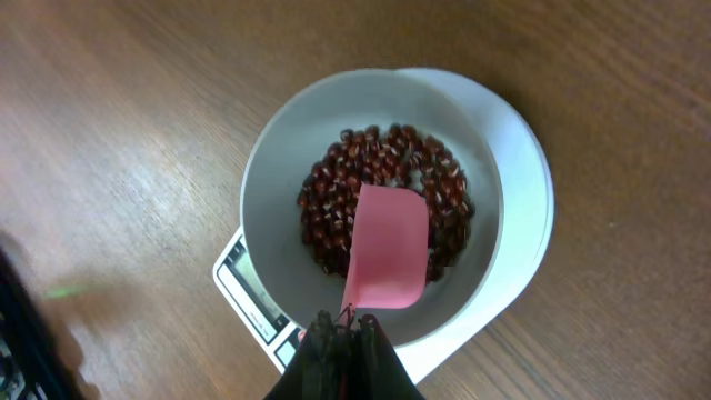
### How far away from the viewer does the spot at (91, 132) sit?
358 mm

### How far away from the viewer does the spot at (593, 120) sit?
195 mm

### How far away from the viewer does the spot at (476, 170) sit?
168 mm

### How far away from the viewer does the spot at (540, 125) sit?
205 mm

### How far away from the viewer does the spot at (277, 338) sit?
249 mm

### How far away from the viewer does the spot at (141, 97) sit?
331 mm

